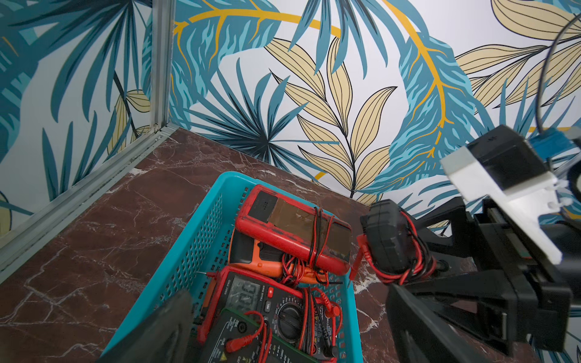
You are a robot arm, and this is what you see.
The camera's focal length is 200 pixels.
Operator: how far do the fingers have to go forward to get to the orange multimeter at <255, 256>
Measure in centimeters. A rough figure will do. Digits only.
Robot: 17
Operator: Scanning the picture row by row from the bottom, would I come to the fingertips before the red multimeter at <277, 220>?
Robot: Yep.
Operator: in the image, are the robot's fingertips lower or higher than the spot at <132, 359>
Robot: Higher.
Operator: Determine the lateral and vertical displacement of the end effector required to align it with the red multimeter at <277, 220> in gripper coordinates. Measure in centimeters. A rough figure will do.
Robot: left by 2 / down by 11
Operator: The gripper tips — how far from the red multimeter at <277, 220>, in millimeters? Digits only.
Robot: 226
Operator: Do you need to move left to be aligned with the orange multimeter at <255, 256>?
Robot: Yep.
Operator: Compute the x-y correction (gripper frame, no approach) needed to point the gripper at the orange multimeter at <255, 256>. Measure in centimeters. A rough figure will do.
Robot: left by 5 / down by 15
